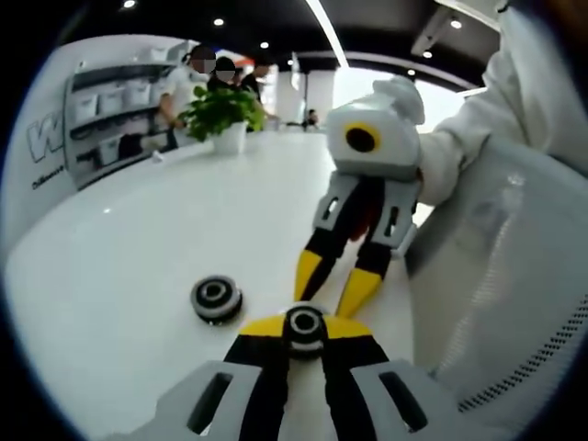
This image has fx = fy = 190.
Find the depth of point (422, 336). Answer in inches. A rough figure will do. Roughly 5 inches.
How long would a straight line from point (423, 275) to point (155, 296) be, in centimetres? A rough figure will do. Just about 29 centimetres.
